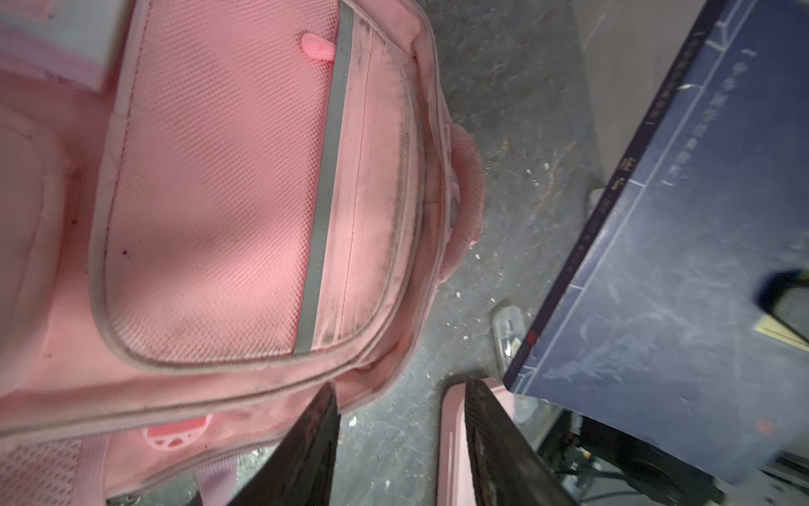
Q: Fingertips to the pink strap at [217, 475]: how far? A rough figure will do. Use a full sentence.
A: Measured at the fingertips, my distance to the pink strap at [217, 475] is 18 centimeters.
Q: How should the TCP move, along its own three axes, to reach the backpack at [234, 246]? A rough figure will do. Use a full sentence.
A: Getting the fingertips onto the backpack at [234, 246] requires moving 9 centimeters left, 2 centimeters up and 7 centimeters forward.
